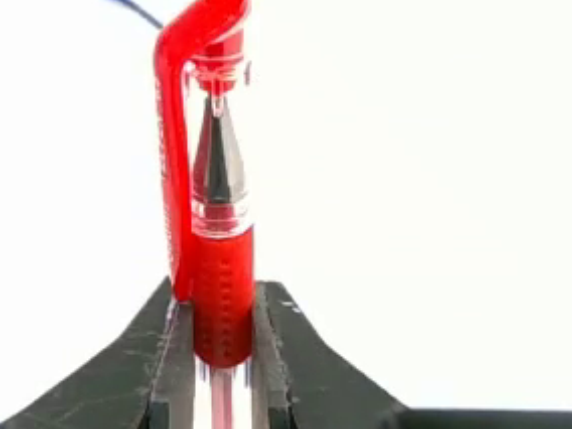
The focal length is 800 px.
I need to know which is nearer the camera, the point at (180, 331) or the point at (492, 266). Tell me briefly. Looks like the point at (180, 331).
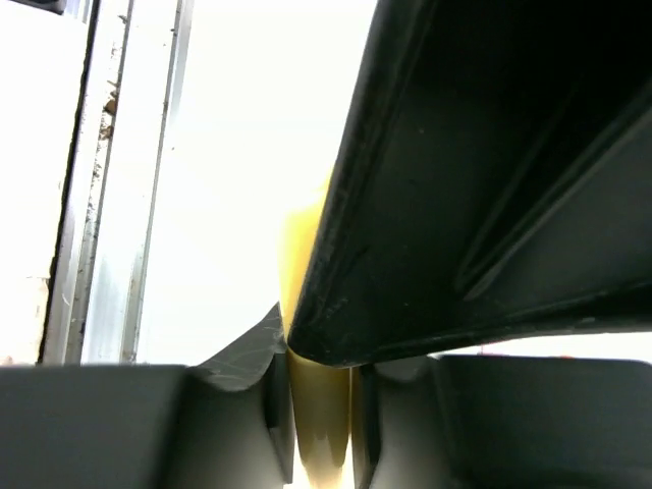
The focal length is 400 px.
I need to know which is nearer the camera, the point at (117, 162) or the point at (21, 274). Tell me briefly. Looks like the point at (21, 274).
